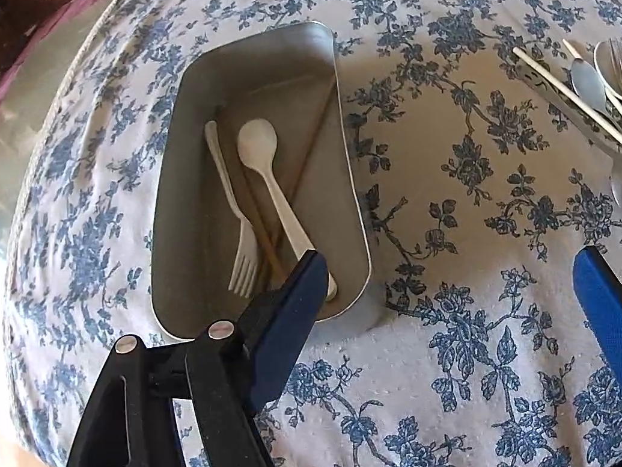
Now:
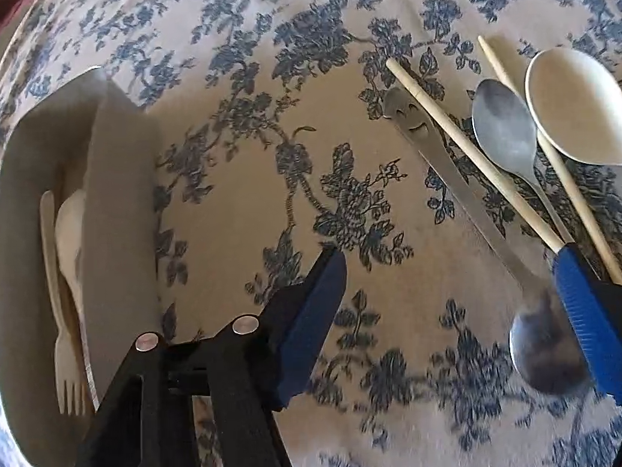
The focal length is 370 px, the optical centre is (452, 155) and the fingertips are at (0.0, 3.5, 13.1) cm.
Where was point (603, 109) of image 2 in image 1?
out of view
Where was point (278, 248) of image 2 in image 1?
[463, 144]
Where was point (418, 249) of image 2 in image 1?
[551, 143]
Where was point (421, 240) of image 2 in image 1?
[552, 139]
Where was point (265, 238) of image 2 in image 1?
[453, 139]
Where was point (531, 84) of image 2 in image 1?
[597, 63]
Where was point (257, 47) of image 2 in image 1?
[415, 35]
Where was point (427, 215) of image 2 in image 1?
[552, 127]
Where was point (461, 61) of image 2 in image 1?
[555, 52]
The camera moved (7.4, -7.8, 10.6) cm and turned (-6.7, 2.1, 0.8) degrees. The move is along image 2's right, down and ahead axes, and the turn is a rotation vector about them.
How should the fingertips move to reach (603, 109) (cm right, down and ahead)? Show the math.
Match in image 1: out of view, so can't triangulate
Depth ≈ 17.1 cm
Right of the camera ≈ 7.4 cm
Down from the camera ≈ -2.3 cm
Offset = (right, down, depth) − fingertips = (7.4, -2.3, 17.1) − (0.0, 3.5, 13.1) = (7.4, -5.8, 4.0) cm
Between the fingers? no
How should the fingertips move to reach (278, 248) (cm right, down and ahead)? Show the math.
Match in image 1: (463, 144)
Lens distortion: too large to triangulate
Depth ≈ 14.5 cm
Right of the camera ≈ -7.6 cm
Down from the camera ≈ 4.0 cm
Offset = (right, down, depth) − fingertips = (-7.6, 4.0, 14.5) − (0.0, 3.5, 13.1) = (-7.6, 0.5, 1.4) cm
Between the fingers? no
